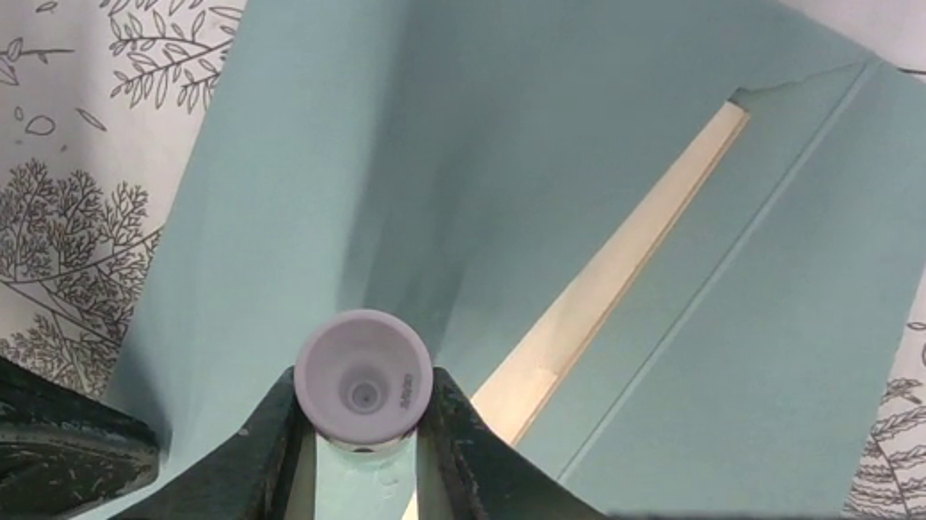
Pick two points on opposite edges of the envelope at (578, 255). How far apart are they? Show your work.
Physical size ≈ 14.9 cm
Edge pixels: (203, 126), (889, 362)
Size in the image = √((889 − 203)² + (362 − 126)²) = 725 px
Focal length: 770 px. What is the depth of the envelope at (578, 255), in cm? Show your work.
Distance = focal length × physical size ÷ size in the image = 770 × 14.9 ÷ 725 = 15.8 cm
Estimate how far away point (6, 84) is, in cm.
18.6
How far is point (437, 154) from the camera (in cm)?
16.0
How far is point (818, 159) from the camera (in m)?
0.14
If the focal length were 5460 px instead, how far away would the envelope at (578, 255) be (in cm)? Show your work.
Distance = focal length × physical size ÷ size in the image = 5460 × 14.9 ÷ 725 = 112.2 cm
